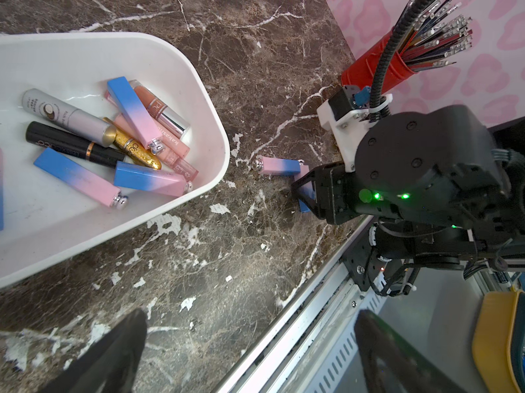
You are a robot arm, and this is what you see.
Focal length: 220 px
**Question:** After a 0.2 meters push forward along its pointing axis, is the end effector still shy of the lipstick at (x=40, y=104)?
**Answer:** no

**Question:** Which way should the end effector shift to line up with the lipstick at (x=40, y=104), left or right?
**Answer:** left

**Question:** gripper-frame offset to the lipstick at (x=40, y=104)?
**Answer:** left 0.193 meters, up 0.067 meters and forward 0.154 meters

